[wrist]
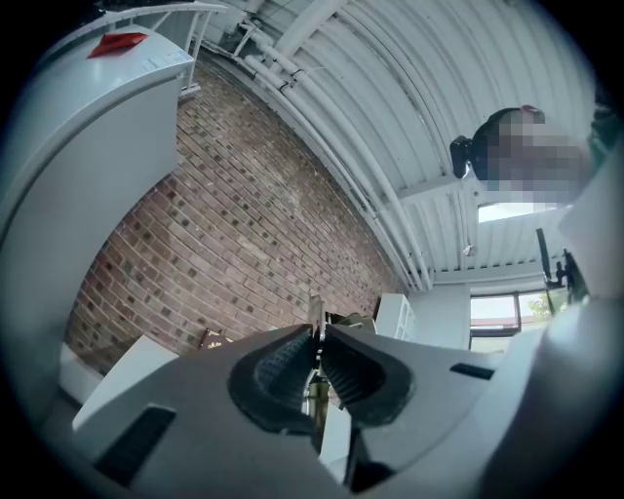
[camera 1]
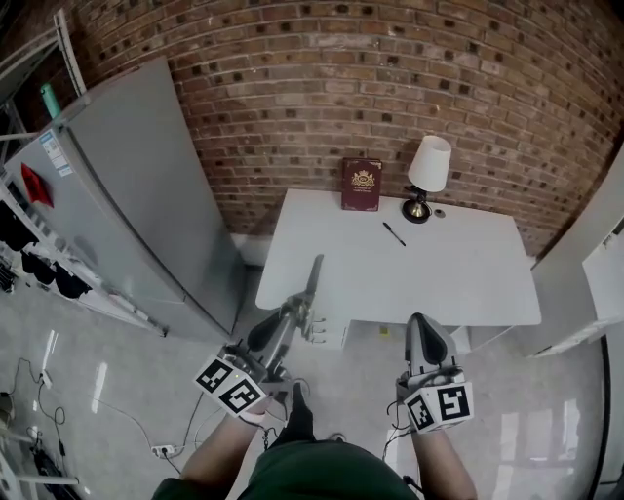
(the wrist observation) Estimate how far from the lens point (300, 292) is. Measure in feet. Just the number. 3.2
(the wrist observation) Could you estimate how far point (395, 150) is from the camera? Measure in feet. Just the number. 4.0
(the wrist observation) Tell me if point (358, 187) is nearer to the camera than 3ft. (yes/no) No.
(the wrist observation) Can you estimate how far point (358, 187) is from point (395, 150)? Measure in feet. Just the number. 1.9
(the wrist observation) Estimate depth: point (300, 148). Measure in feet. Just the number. 3.9
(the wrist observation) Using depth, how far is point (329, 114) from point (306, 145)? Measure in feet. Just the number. 1.2
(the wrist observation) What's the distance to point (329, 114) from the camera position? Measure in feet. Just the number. 3.5
